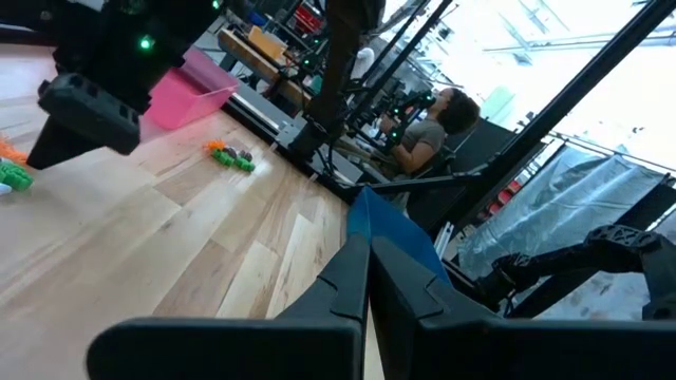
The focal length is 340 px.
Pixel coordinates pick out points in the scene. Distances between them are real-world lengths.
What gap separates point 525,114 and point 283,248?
15.547 feet

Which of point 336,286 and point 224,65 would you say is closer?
point 336,286

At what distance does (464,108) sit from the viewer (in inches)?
77.78

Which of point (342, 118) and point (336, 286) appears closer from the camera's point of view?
point (336, 286)

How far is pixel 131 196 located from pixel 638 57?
449.7 cm

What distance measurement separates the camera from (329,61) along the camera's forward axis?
0.577m

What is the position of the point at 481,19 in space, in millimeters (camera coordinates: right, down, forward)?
(1834, -2256, 4417)

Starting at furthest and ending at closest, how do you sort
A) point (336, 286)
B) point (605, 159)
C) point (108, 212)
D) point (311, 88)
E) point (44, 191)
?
1. point (605, 159)
2. point (311, 88)
3. point (108, 212)
4. point (44, 191)
5. point (336, 286)

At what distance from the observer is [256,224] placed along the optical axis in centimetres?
45.8

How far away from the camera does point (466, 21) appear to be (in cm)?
444.4

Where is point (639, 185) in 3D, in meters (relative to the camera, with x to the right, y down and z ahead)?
(1.853, -0.047, 2.094)

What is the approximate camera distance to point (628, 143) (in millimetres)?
3060

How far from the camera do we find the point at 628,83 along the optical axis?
10.728 ft

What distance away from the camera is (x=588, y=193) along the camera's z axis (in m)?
2.353

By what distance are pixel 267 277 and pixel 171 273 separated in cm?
11.3

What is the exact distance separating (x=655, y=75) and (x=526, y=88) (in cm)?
143.1

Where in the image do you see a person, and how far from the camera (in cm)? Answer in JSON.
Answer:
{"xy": [428, 126], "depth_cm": 197.9}

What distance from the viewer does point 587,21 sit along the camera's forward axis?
375.6 centimetres
